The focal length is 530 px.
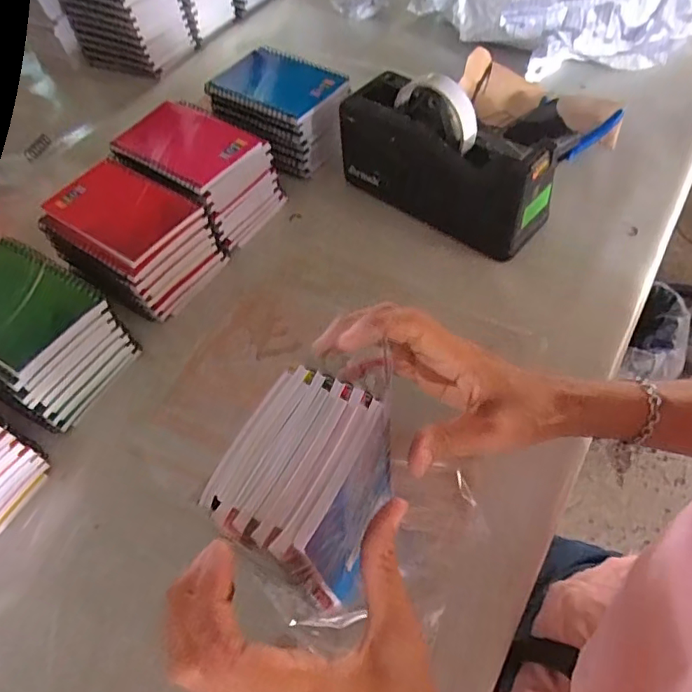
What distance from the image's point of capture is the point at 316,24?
739 millimetres

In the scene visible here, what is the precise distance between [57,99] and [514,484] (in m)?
0.806

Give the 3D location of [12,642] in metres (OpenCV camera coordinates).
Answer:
(-0.210, 0.187, 0.334)

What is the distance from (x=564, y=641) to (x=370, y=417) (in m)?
0.231

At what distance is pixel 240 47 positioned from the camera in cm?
72.0

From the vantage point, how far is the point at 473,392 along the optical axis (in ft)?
0.985

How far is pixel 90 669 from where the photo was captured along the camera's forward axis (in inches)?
12.73

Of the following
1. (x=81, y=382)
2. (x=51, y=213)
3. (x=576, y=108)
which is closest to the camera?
(x=81, y=382)

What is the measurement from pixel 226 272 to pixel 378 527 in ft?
1.066

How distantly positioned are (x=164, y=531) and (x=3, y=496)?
116 mm

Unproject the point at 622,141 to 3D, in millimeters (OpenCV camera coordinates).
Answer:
(293, -217, 560)

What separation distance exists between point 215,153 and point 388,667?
42.4 centimetres

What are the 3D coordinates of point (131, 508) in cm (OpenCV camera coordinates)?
(-15.5, 11.7, 38.3)

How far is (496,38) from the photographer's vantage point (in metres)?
0.635

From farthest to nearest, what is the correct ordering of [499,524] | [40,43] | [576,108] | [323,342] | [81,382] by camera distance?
1. [40,43]
2. [576,108]
3. [81,382]
4. [499,524]
5. [323,342]

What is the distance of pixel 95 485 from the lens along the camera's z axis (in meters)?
0.393

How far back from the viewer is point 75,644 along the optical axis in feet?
1.088

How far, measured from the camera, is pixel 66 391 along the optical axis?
0.410m

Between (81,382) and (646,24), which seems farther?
(646,24)

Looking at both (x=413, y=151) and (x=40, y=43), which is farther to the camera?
(x=40, y=43)

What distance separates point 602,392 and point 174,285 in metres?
0.351

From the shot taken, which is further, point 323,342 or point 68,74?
point 68,74

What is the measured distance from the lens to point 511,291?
0.467 metres
